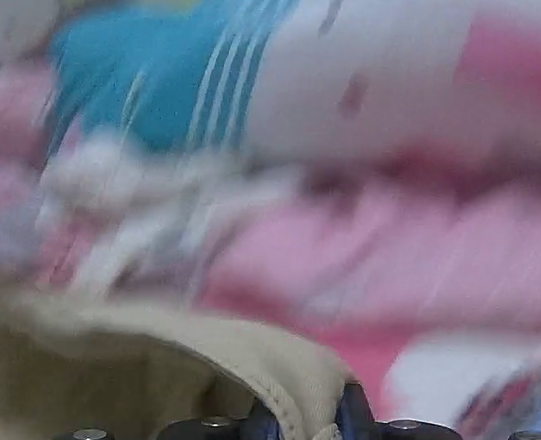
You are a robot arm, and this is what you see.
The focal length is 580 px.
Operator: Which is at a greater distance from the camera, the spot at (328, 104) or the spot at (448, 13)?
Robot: The spot at (328, 104)
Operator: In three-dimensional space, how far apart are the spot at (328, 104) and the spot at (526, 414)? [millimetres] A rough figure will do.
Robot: 341 mm
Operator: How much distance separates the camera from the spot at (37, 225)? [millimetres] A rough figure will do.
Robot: 679 mm
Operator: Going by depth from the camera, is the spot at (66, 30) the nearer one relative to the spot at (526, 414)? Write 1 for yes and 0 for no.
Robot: 0
